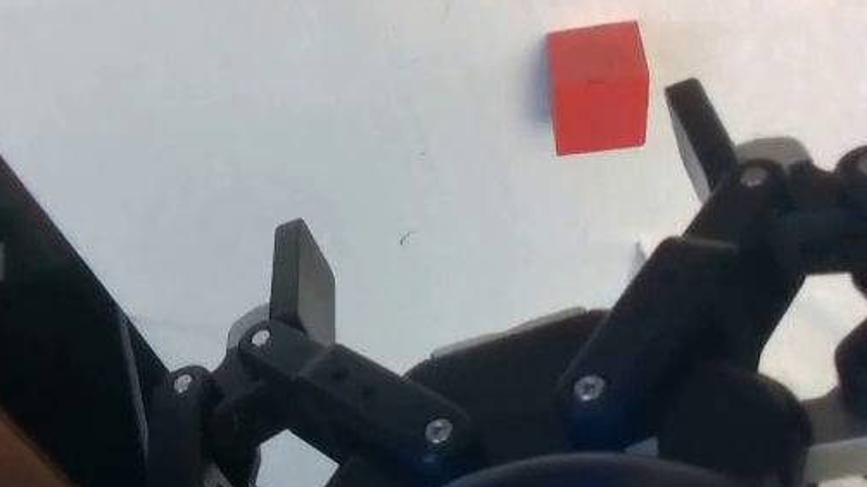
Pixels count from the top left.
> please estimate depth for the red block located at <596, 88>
about 558 millimetres
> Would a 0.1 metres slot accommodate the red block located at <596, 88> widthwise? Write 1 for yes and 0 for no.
1
